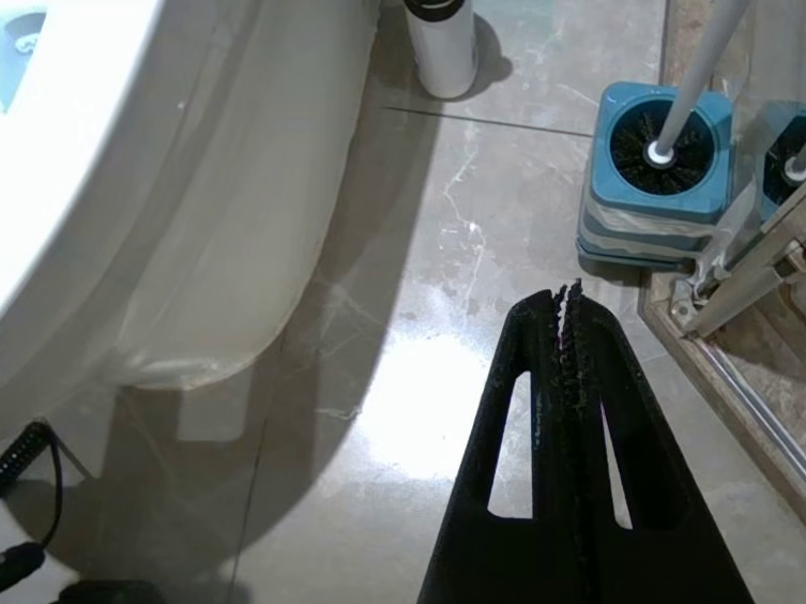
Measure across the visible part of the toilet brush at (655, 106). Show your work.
Real span ≈ 9.7 cm
Edge pixels: (603, 97), (731, 120)
Span in the image = √((731 − 603)² + (120 − 97)²) = 130 px
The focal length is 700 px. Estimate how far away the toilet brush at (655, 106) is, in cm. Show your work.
Distance = focal length × real span / span in the image = 700 × 9.7 / 130 = 52.2 cm
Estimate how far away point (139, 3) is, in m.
0.28
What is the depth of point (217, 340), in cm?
60.4
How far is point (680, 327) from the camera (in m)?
0.62
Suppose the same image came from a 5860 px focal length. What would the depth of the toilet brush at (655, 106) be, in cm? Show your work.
Distance = focal length × real span / span in the image = 5860 × 9.7 / 130 = 437.2 cm
